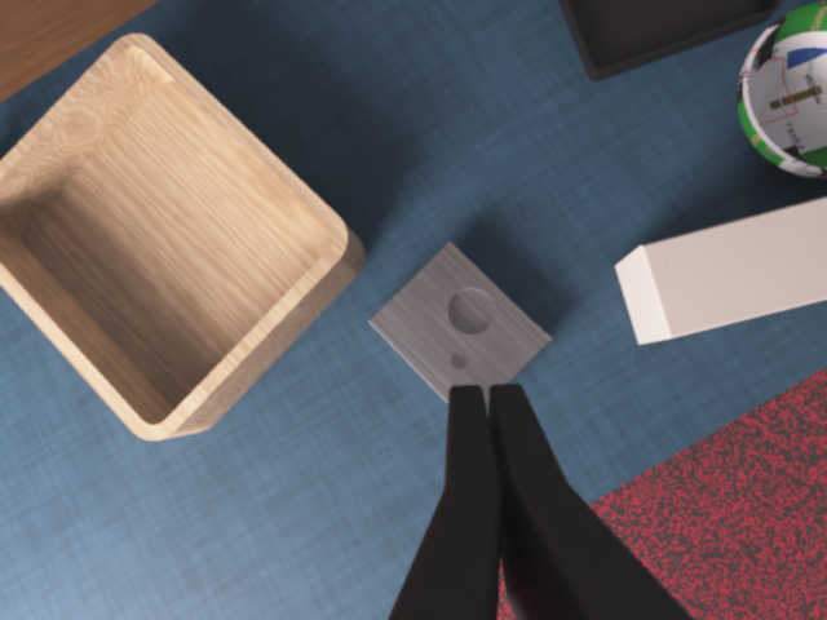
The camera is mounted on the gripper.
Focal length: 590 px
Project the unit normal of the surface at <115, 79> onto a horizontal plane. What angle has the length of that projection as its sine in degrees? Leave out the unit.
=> 90
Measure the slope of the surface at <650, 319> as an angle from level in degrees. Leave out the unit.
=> 90
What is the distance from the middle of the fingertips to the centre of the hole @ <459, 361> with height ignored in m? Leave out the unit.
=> 0.020
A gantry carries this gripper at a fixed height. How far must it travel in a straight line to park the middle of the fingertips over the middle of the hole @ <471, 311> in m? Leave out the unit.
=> 0.041
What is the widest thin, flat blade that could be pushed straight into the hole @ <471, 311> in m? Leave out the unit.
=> 0.023
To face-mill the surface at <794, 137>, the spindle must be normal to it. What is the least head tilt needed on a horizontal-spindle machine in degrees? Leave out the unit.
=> 90
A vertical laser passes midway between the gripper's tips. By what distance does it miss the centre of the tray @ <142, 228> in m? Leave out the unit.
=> 0.178
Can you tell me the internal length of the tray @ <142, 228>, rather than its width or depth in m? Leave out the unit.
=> 0.147
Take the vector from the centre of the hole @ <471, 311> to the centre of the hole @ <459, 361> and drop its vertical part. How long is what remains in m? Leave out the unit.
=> 0.025
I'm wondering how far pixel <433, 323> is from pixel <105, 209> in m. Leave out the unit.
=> 0.191
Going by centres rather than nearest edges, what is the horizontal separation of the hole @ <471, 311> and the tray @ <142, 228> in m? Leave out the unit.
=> 0.159
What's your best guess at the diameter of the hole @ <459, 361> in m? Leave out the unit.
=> 0.008
